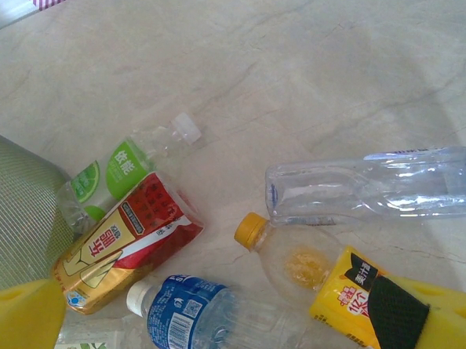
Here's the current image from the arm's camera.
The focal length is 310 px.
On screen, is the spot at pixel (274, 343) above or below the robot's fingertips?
Below.

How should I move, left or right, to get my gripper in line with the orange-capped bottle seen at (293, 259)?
Right.

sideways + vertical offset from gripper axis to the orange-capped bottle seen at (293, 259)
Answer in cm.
6.1 cm to the right; 8.7 cm down.

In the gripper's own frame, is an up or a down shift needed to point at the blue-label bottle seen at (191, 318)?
Down.

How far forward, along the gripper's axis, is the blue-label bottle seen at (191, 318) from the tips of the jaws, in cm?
About 9.0 cm.

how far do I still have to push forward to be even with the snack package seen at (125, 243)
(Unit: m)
About 0.144 m.

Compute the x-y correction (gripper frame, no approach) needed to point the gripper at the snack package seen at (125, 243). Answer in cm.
7.6 cm to the left; 9.5 cm down.

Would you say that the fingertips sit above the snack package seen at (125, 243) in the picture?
No.

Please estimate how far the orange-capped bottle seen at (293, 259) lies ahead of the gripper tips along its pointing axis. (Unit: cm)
About 11.6 cm.

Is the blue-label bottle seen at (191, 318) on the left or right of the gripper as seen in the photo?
Left.

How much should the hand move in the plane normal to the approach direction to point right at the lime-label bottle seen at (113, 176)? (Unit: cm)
9.8 cm to the left; 5.9 cm down.

